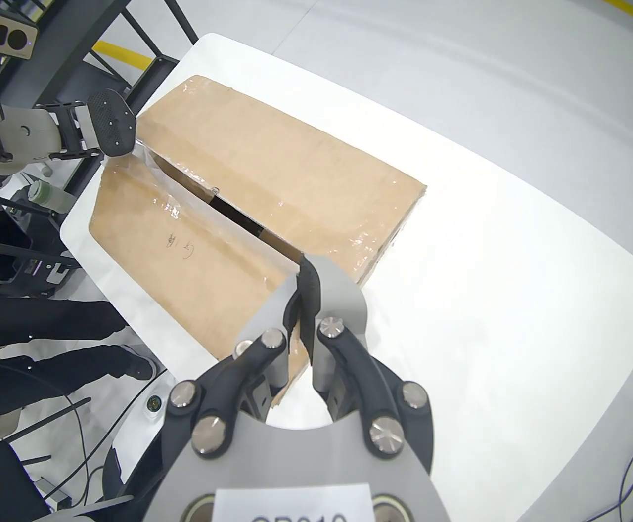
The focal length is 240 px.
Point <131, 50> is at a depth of one hundred fifty-four centimetres.
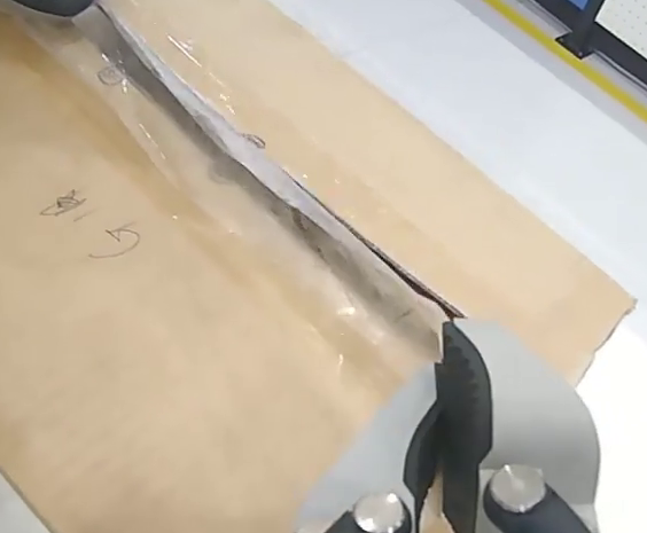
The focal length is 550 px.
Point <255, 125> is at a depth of twenty-four centimetres.
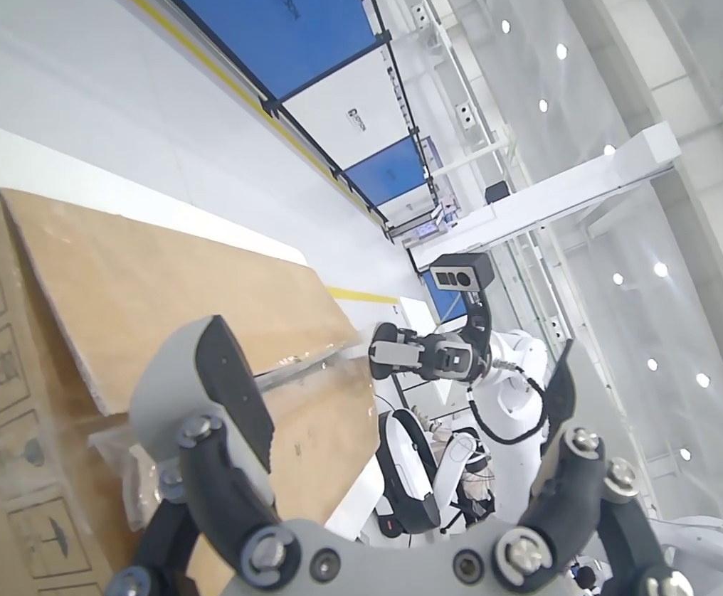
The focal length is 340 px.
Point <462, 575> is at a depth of six centimetres.
